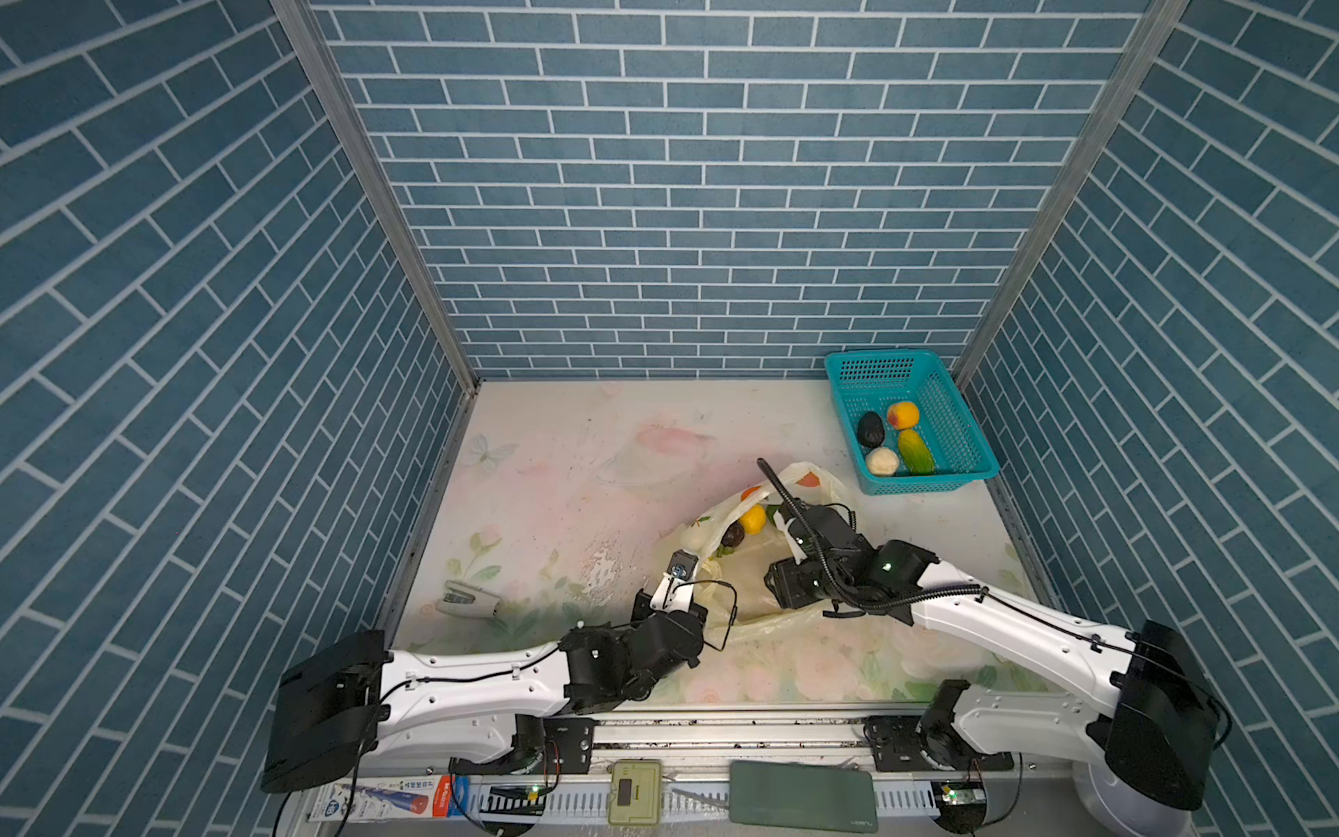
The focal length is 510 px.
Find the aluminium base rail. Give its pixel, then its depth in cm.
(701, 756), 74.5 cm
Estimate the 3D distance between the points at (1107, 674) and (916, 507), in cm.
60.1
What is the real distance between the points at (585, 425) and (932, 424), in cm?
77.3
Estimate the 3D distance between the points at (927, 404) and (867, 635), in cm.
55.6
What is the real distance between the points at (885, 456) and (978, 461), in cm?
17.7
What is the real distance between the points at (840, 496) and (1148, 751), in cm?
44.4
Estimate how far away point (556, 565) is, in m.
0.940
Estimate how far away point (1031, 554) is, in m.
1.013
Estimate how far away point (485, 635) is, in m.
0.860
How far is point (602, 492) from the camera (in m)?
1.040
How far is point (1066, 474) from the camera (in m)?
0.924
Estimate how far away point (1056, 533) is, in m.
0.946
